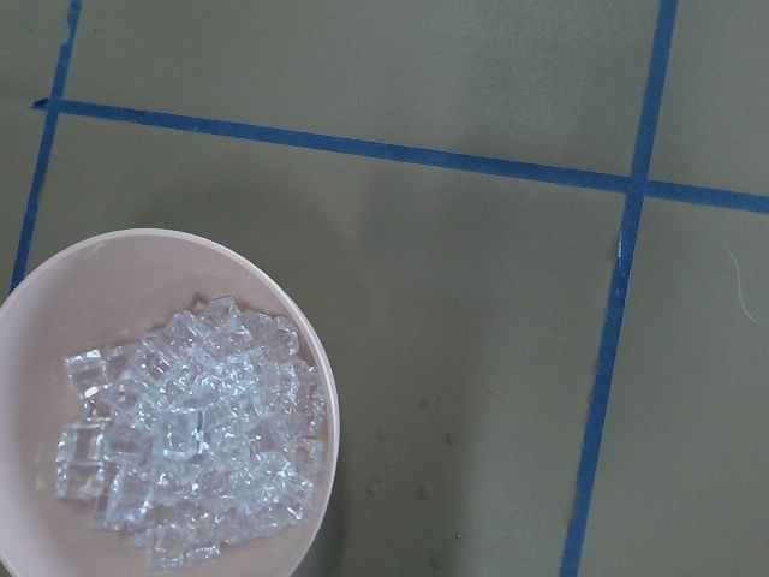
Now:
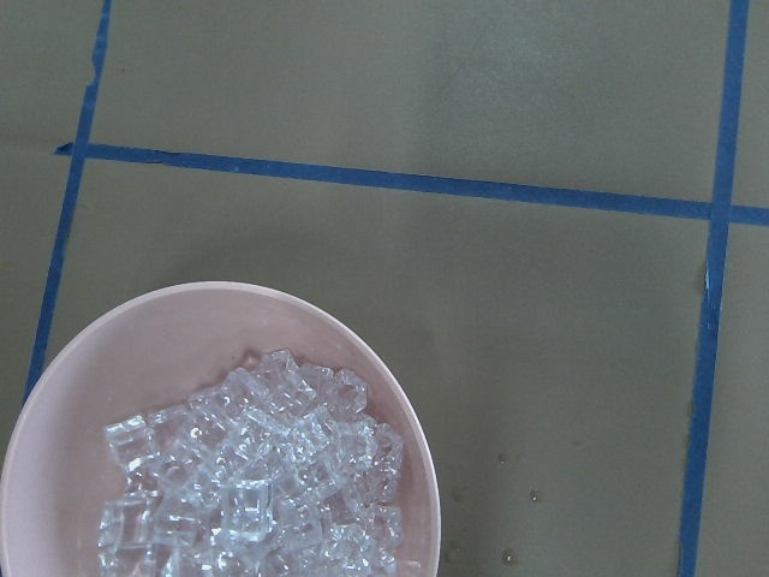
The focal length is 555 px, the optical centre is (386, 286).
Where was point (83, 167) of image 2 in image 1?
[57, 121]
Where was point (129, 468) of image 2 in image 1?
[84, 395]
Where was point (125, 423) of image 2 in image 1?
[83, 356]
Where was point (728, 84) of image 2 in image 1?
[655, 64]
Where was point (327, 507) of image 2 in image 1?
[258, 437]
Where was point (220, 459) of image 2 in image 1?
[162, 390]
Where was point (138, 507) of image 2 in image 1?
[93, 431]
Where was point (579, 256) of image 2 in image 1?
[504, 222]
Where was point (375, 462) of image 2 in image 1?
[299, 398]
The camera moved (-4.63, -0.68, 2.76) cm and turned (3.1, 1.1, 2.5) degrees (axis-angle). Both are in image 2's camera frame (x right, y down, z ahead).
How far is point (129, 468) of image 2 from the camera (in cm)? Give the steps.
Same point in image 1: (84, 395)
Lens distortion: small
Without the rotation = (84, 395) rotated by (-3.1, -1.1, -2.5) degrees = (72, 442)
Shift in x = 72 - 129 = -57 px
Pixels from centre = 72 - 386 = -314 px
Depth = (focal length * move right - pixels from centre * move ahead) / shift = (555 * (-4.63) - (-314) * 2.76) / (-57) = (-2569.65 - (-866.64)) / (-57) = -1703.01 / (-57) = 29.9 cm
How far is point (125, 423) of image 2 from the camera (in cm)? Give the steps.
Same point in image 1: (83, 356)
Lens distortion: small
Without the rotation = (83, 356) rotated by (-3.1, -1.1, -2.5) degrees = (70, 401)
Shift in x = 70 - 125 = -55 px
Pixels from centre = 70 - 386 = -316 px
Depth = (focal length * move right - pixels from centre * move ahead) / shift = (555 * (-4.63) - (-316) * 2.76) / (-55) = (-2569.65 - (-872.16)) / (-55) = -1697.49 / (-55) = 30.9 cm
